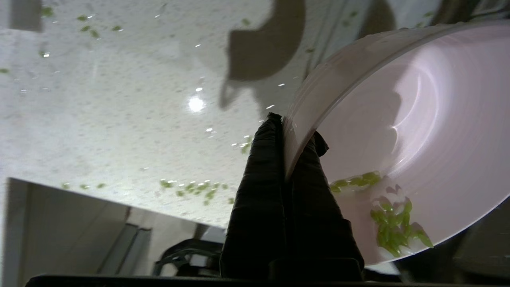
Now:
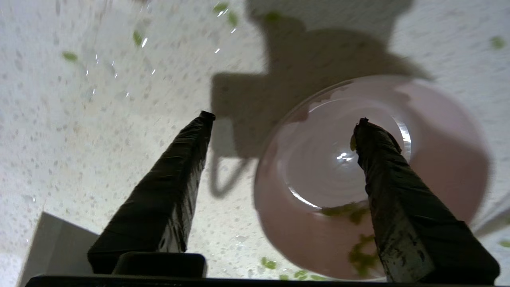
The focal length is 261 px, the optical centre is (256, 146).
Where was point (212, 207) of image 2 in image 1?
[113, 157]
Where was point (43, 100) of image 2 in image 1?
out of view
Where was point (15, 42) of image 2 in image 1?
out of view
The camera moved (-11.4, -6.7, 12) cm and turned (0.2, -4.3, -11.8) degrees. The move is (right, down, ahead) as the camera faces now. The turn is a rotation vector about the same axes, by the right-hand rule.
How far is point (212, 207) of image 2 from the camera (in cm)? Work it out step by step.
Same point in image 1: (113, 157)
Lens distortion: small
Corrected for the turn = (113, 157) rotated by (-0.2, 4.3, 11.8) degrees = (138, 131)
Shift in y = 131 - 207 = -76 px
Pixels from centre = 131 - 146 = -15 px
Depth = (focal length * move down - pixels from centre * move ahead) / shift = (261 * (-6.7) - (-15) * 12) / (-76) = (-1748.7 - (-180)) / (-76) = -1568.7 / (-76) = 20.6 cm
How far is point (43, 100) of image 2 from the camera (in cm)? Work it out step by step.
Same point in image 1: out of view, so can't triangulate
Depth: about 17.8 cm
